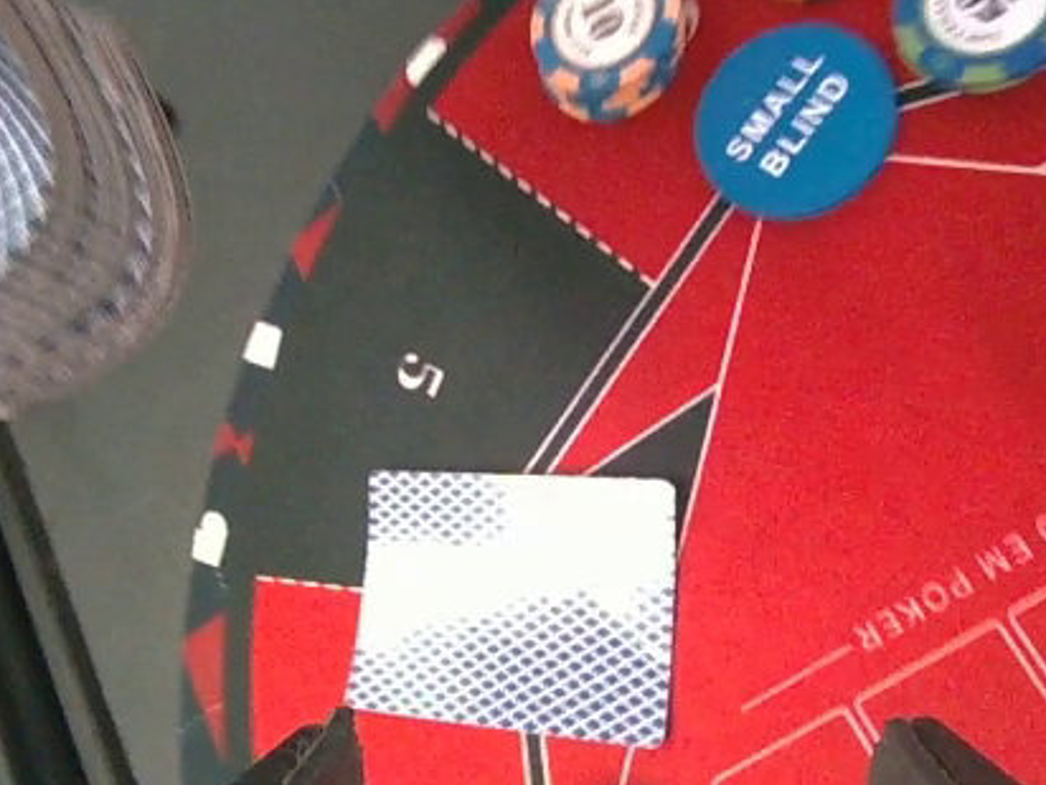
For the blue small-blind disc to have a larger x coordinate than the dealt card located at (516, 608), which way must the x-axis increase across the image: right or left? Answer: Right.
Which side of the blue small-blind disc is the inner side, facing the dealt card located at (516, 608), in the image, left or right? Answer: Left.
